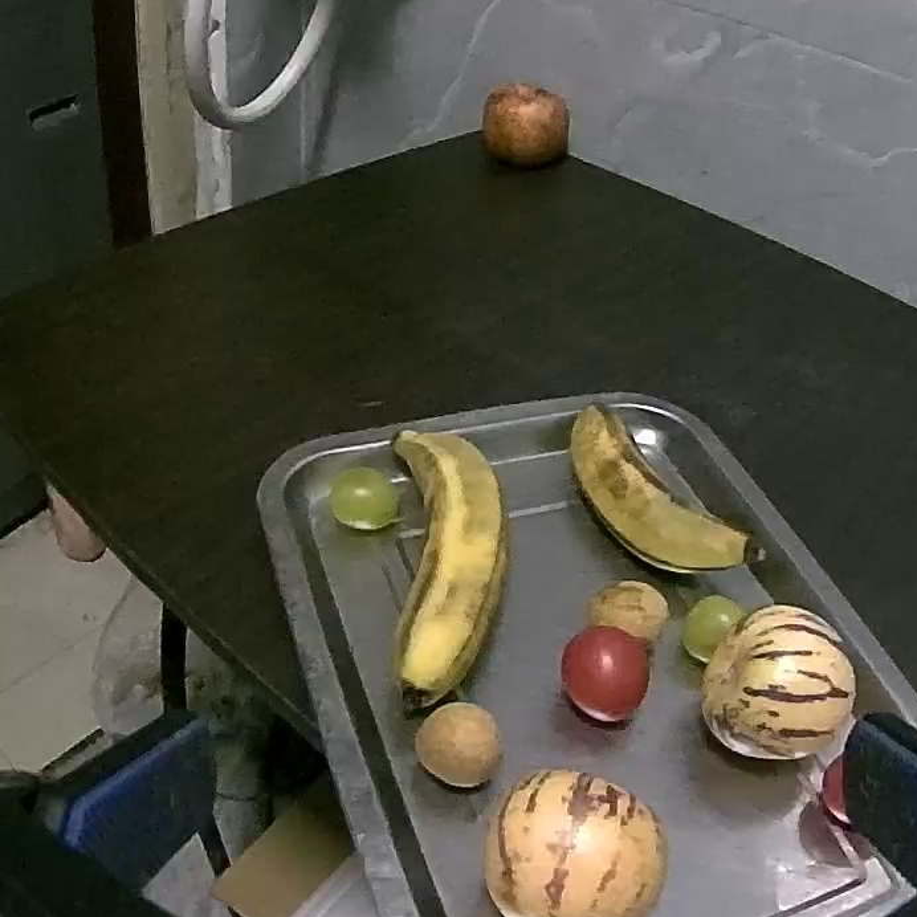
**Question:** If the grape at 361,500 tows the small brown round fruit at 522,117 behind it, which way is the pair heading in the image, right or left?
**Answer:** left

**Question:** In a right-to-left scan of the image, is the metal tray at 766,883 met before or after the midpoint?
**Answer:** before

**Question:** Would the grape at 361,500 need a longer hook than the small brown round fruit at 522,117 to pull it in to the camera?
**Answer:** no

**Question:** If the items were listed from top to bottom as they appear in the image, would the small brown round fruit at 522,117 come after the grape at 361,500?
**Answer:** no

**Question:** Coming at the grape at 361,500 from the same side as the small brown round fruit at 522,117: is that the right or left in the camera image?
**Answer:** right

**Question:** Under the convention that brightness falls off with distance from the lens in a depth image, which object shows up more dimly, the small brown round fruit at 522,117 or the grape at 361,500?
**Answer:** the small brown round fruit

